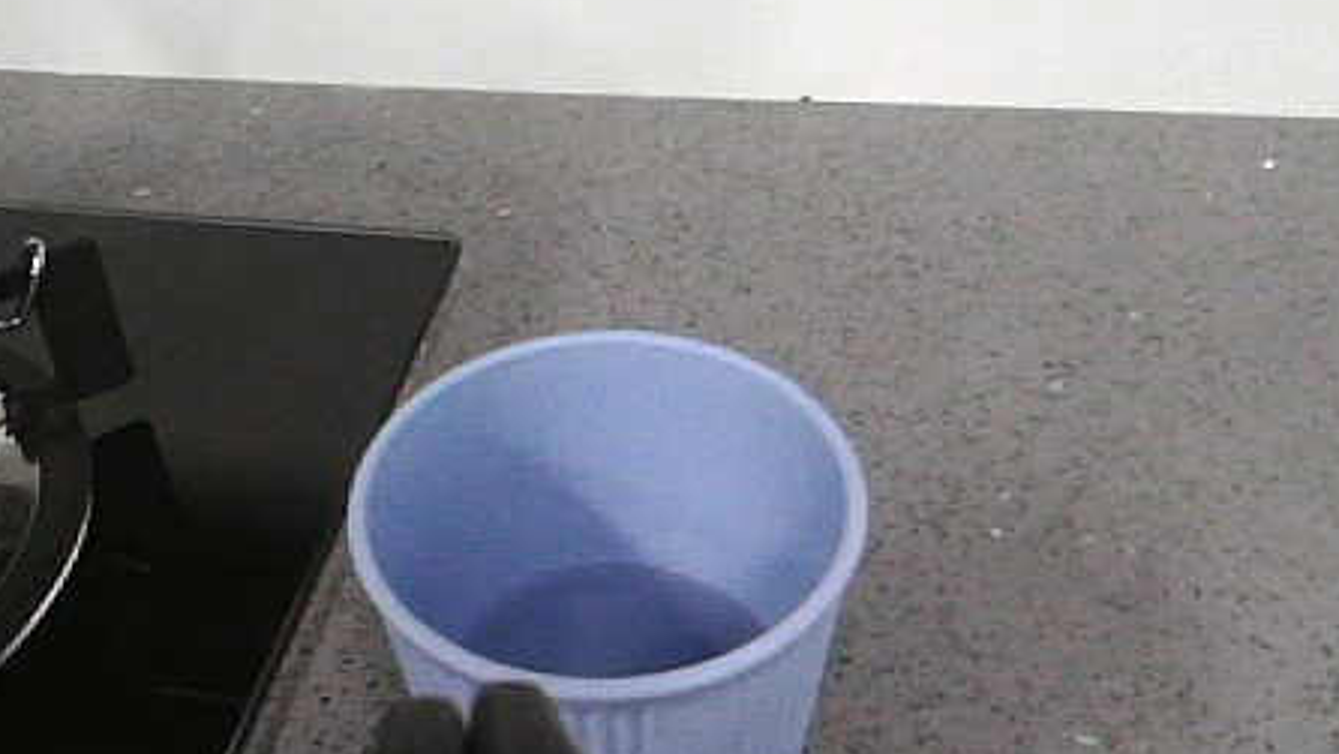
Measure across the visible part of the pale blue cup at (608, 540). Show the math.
Physical size ~ 8.4 cm
Endpoints: (420, 394), (814, 700)
Apparent size = sqrt((814 - 420)**2 + (700 - 394)**2) = 499 px
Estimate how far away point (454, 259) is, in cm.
46.2
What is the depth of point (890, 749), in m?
0.318
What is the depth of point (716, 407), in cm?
26.4
